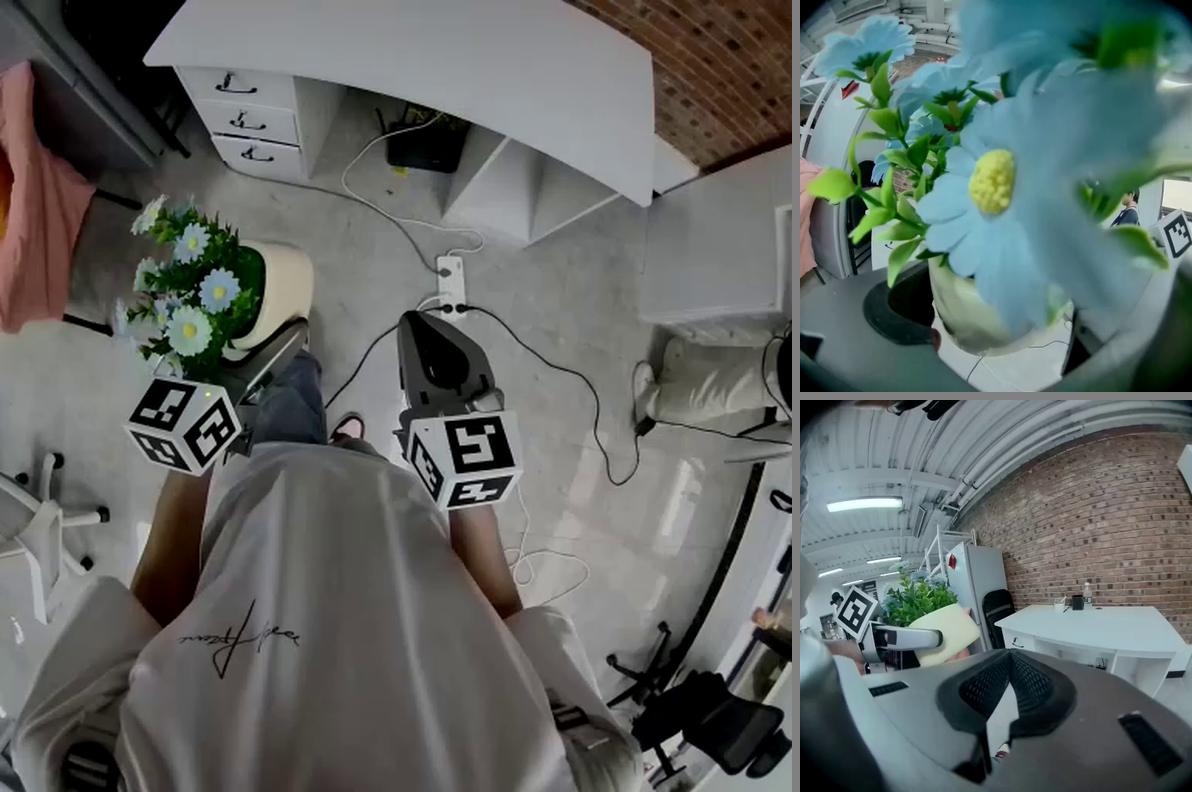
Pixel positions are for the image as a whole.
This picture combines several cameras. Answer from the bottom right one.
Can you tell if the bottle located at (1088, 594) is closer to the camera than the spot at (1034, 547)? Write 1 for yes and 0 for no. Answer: 1
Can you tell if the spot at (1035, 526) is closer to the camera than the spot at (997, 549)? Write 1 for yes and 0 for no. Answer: 1
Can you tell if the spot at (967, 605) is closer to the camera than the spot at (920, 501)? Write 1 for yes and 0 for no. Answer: 1
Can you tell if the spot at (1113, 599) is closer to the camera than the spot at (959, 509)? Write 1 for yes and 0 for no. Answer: 1
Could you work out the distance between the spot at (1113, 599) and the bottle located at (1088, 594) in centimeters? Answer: 27.3 centimeters.
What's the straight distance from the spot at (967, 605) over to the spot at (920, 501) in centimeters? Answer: 221.8 centimeters.
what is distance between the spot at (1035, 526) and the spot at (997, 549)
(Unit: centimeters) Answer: 52.9 centimeters.
